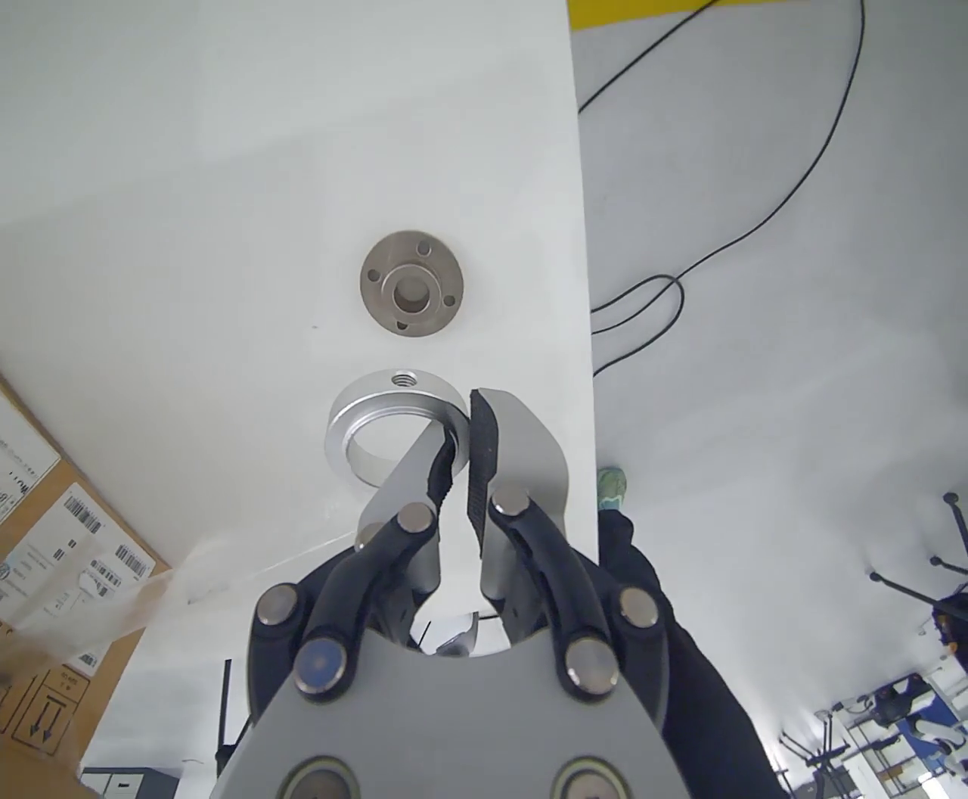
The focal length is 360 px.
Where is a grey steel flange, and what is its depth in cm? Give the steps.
Position in the image: (411, 281)
Opposite edges: (411, 231), (411, 336)
Apparent span = 336 - 231 = 105 px
Real span ~ 5.6 cm
Distance = focal length * real span / apparent span = 360 * 5.6 / 105 = 19.2 cm
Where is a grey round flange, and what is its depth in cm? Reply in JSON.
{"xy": [391, 392], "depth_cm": 11.4}
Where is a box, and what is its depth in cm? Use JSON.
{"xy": [69, 550], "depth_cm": 23.4}
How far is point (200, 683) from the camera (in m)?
1.562
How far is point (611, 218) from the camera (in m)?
0.764
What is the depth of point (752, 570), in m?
1.421
